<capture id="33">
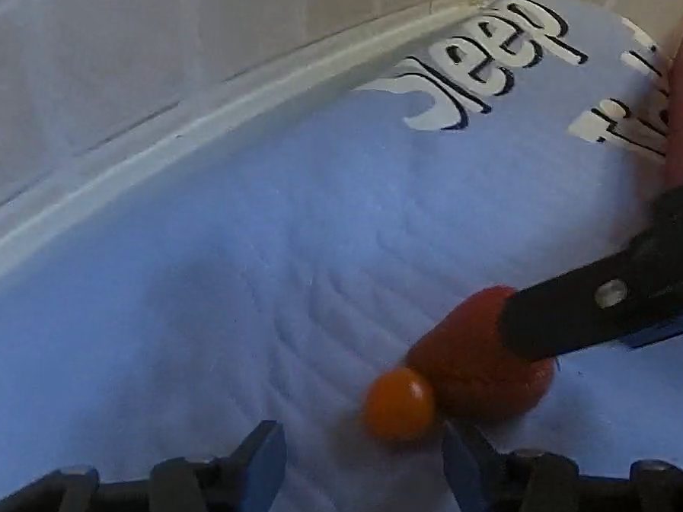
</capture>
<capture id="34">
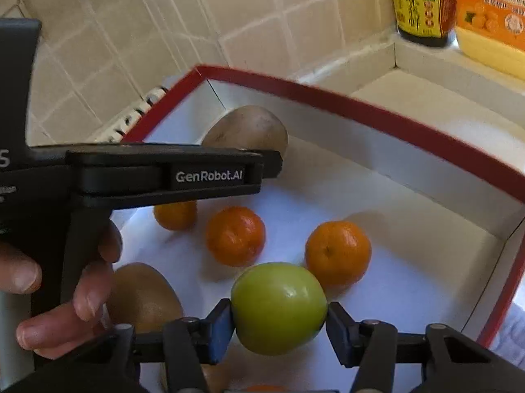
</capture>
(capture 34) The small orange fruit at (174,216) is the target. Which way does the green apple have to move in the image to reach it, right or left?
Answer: left
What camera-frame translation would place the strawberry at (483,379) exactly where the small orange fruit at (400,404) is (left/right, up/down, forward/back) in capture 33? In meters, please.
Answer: left 0.024, down 0.007, back 0.000
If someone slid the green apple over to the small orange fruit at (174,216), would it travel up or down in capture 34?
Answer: up
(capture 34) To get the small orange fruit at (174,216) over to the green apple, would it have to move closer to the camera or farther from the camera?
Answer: closer
